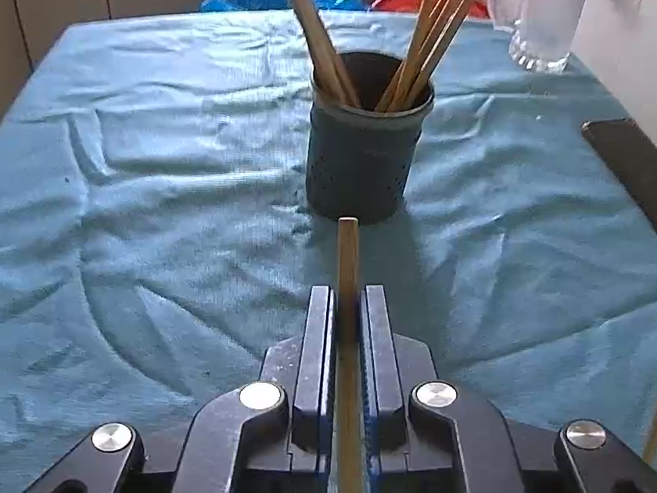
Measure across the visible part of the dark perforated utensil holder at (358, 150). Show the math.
Real size ≈ 6.8 cm
Opposite edges: (310, 130), (415, 143)
Size in the image = √((415 − 310)² + (143 − 130)²) = 106 px
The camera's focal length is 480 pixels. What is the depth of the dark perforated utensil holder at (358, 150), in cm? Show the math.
Distance from the camera = focal length × real size / size in the image = 480 × 6.8 / 106 = 30.8 cm
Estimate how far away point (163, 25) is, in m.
0.57
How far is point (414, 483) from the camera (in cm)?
6.8
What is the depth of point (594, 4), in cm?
71.7
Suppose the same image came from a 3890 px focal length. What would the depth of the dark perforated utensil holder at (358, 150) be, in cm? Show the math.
Distance from the camera = focal length × real size / size in the image = 3890 × 6.8 / 106 = 249.5 cm
